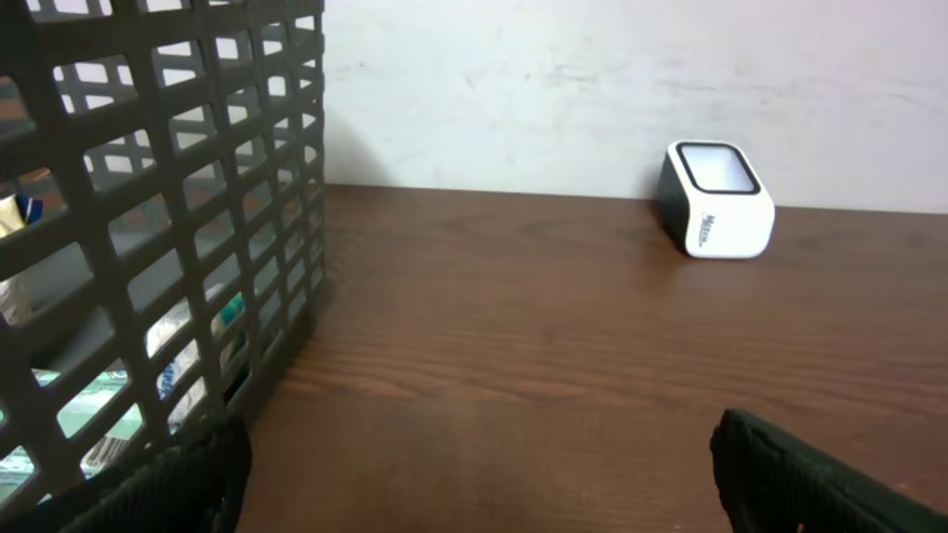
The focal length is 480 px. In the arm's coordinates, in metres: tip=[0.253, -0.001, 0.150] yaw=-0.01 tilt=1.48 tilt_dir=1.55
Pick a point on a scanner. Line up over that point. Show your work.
Scanner: pixel (717, 200)
Spot straight below the gripper: below the picture
Offset right in the picture ≈ 0.238 m
Offset up in the picture ≈ 0.367 m
Picture right, in the arm's axes = (cos(yaw), sin(yaw)) = (cos(-0.01), sin(-0.01)) = (1.000, -0.010)
Picture up, in the arm's axes = (-sin(yaw), cos(yaw)) = (0.010, 1.000)
Move = offset right · picture right + offset up · picture up = 0.238 · (1.000, -0.010) + 0.367 · (0.010, 1.000) = (0.242, 0.365) m
Goal = tip + move = (0.253, -0.001) + (0.242, 0.365) = (0.495, 0.364) m
Length of the move = √(0.242² + 0.365²) = 0.438 m
Lined up already (within 0.02 m)? 0.438 ≥ 0.02, so no
